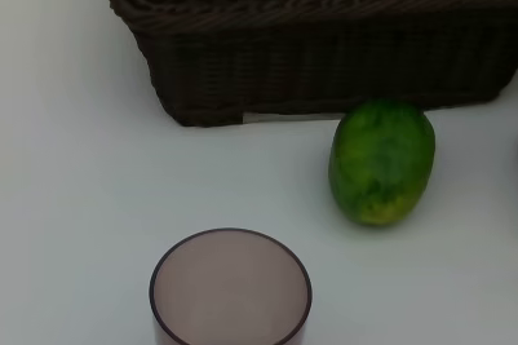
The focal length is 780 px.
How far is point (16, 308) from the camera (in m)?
0.458
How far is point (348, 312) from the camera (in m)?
0.453
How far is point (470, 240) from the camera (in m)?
0.483
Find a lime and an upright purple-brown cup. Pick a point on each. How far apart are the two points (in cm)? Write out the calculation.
Lime: pixel (380, 162), depth ≈ 44.8 cm
Upright purple-brown cup: pixel (231, 335), depth ≈ 38.9 cm
Difference in the image plane ≈ 12.8 cm
Depth difference = 44.8 - 38.9 = 5.9 cm
Straight-line distance = √(difference in the image plane² + depth difference²) = √(12.8² + 5.9²) = 14.1 cm
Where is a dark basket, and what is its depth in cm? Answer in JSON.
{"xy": [339, 49], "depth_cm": 49.9}
